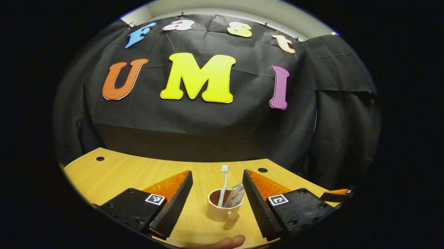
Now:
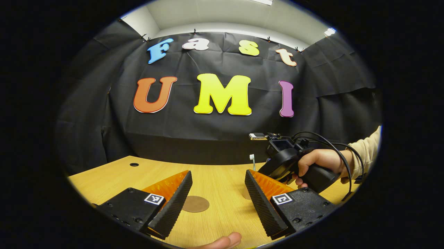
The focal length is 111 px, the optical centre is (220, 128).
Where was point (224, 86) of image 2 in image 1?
[200, 66]
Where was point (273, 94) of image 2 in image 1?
[263, 80]
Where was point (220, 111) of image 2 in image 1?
[191, 96]
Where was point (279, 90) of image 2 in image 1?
[272, 76]
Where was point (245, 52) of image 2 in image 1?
[234, 33]
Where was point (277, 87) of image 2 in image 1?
[269, 72]
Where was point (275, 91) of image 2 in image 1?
[266, 76]
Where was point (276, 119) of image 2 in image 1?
[265, 111]
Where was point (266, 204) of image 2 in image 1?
on the gripper
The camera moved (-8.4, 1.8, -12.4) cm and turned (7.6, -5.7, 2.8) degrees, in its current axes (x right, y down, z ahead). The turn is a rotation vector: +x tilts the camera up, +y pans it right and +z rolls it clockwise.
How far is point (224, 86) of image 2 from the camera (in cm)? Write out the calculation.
Match in image 1: (200, 66)
Lens distortion: too large to triangulate
Estimated depth ~ 62.7 cm
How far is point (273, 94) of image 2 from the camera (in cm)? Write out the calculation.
Match in image 1: (263, 80)
Lens distortion: too large to triangulate
Estimated depth ~ 64.6 cm
